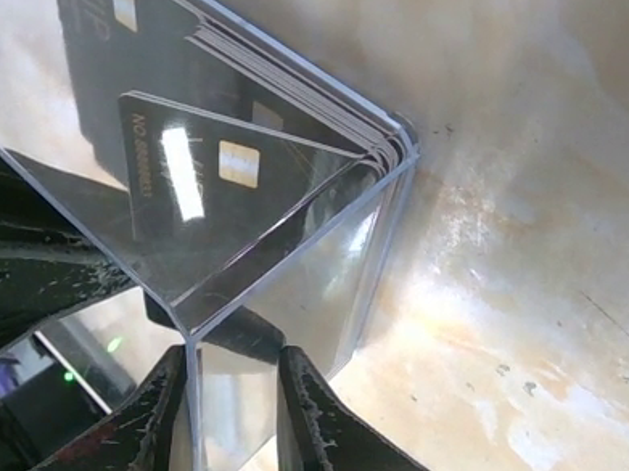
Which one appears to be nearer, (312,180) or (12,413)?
(312,180)

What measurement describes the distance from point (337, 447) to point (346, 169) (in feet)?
0.215

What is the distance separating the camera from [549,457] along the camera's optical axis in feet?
0.532

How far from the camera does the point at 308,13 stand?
0.143 metres

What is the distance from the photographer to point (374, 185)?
0.455 ft

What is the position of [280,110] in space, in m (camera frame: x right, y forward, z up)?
(-0.008, 0.150, 0.027)

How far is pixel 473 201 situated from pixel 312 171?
3.2 cm

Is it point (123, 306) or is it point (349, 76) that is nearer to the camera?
point (349, 76)

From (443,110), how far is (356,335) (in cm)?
8.1

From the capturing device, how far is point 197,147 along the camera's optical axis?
0.166 m

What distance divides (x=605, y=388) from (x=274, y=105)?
0.088 metres

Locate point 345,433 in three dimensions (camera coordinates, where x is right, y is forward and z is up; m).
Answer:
(0.004, 0.095, -0.027)

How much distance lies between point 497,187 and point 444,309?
40mm

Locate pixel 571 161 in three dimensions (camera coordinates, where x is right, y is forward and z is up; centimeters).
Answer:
(4.1, 11.6, 1.2)

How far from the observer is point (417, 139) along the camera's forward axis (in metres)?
0.139

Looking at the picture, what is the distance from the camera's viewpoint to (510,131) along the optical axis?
122mm

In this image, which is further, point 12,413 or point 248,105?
point 12,413

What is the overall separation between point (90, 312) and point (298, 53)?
0.332m

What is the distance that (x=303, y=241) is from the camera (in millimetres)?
136

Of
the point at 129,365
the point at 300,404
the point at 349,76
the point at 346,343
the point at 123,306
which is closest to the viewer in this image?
the point at 300,404

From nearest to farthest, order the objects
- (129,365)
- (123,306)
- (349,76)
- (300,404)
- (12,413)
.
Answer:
(300,404)
(349,76)
(123,306)
(129,365)
(12,413)

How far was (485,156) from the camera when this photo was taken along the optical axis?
0.129m

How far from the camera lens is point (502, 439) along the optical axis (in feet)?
0.565
